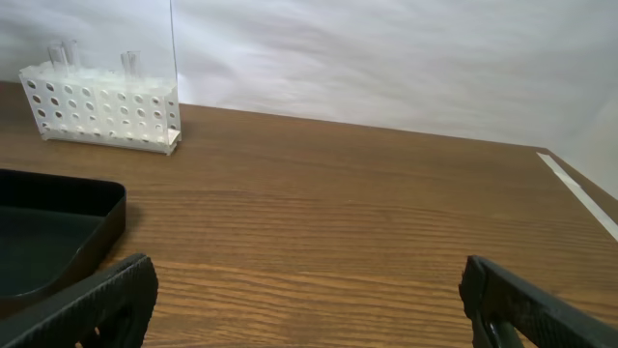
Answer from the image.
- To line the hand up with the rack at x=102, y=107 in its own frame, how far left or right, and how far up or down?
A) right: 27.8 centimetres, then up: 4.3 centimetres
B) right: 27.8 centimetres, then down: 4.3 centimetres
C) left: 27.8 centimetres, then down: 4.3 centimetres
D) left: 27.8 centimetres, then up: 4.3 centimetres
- C
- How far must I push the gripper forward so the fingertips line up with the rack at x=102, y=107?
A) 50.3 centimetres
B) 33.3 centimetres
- B
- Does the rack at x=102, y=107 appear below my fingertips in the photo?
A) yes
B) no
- B
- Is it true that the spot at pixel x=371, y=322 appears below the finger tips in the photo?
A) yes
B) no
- A
